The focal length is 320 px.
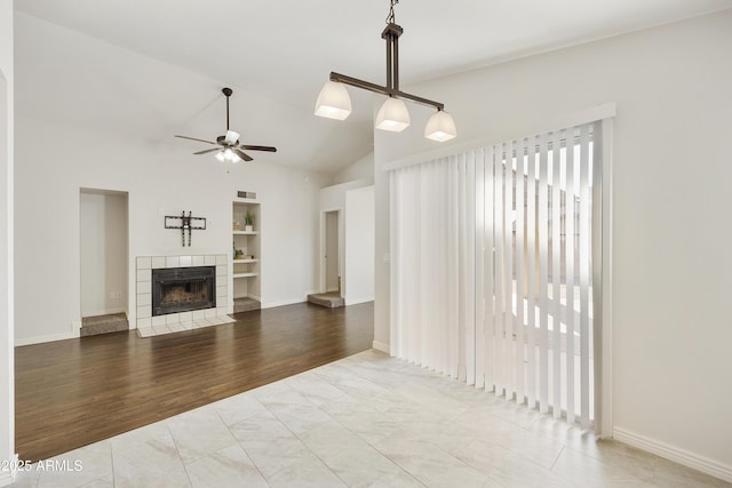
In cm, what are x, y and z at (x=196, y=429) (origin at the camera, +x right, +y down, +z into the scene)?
(-129, 141, 246)

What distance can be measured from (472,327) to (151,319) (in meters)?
5.26

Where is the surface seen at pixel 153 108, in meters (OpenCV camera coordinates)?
(-3.08, -1.98, 4.70)

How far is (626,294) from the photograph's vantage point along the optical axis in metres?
2.31

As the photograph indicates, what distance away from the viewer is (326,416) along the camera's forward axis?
2.64 m

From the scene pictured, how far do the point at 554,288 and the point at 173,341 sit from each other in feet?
16.2

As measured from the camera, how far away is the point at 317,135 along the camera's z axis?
20.7 ft

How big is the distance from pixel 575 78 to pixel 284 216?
5.97 meters

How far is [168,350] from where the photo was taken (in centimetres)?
432

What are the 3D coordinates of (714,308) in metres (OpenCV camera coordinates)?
(2.16, 0.40, 2.01)

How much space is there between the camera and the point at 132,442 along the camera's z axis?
2293mm

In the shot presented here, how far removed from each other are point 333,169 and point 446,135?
6.06 m

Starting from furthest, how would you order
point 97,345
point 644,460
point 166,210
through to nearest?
point 166,210, point 97,345, point 644,460

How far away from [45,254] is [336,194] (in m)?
4.97

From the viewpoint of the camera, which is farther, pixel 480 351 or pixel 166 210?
pixel 166 210

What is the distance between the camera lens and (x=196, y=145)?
584 cm

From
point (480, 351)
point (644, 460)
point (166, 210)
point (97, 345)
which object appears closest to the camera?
point (644, 460)

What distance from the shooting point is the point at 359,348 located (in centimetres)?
434

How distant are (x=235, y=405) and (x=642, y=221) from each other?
3.49m

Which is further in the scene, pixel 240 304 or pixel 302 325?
pixel 240 304

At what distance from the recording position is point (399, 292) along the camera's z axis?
389 centimetres

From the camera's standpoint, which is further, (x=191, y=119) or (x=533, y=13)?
(x=191, y=119)

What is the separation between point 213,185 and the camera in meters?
6.23
